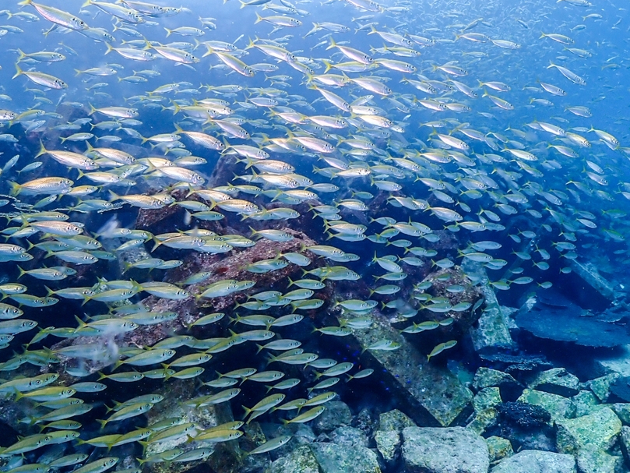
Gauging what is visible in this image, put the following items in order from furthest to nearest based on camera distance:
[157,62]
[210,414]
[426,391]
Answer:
1. [157,62]
2. [426,391]
3. [210,414]

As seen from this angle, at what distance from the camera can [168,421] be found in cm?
399

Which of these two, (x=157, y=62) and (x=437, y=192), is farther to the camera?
(x=157, y=62)

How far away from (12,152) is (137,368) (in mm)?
8258

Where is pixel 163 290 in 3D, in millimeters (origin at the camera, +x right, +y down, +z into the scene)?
(-1630, 573, 4379)

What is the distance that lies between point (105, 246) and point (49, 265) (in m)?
0.81

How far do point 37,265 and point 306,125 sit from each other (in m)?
6.98

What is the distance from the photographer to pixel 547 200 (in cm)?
1027

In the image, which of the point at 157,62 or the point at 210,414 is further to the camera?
the point at 157,62

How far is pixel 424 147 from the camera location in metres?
10.3

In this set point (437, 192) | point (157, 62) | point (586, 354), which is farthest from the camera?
point (157, 62)

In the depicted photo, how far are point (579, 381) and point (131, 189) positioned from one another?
29.6 ft

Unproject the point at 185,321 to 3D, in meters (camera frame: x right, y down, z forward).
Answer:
(-1.47, 0.96, 4.63)

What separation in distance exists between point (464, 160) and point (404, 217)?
5.47ft

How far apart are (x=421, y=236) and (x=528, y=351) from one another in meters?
2.76

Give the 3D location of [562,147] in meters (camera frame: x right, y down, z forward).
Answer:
(5.67, -2.04, 9.22)

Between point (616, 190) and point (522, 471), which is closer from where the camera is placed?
point (522, 471)

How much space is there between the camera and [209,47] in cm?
763

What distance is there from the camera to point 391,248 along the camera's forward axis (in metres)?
8.87

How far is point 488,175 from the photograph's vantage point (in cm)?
1019

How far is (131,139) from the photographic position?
1421cm

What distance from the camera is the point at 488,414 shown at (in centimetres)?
526

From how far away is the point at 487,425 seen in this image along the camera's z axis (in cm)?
519
